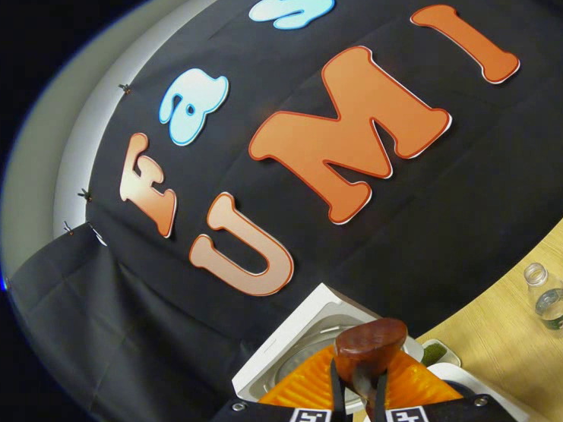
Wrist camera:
Prompt: does point (x=381, y=361) sit closer to the lens than point (x=184, y=143) does
Response: Yes.

Prompt: In this photo, does point (x=332, y=112) lie less than 97 cm from the point the shot was taken from?
Response: Yes.

Prompt: I'd like the distance from the camera to point (x=216, y=78). Tell me briefly.
Response: Looks like 52.6 cm.

